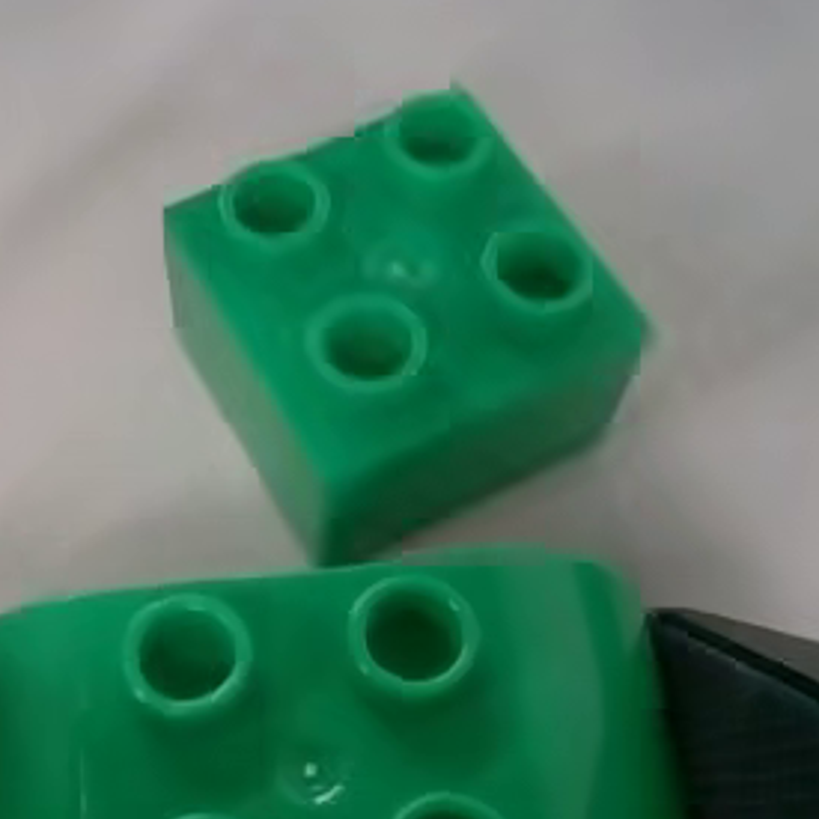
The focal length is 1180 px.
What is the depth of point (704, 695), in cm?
8.7
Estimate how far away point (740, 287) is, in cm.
12.4
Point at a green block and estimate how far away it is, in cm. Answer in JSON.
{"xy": [409, 335], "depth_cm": 10.1}
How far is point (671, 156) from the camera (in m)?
0.13
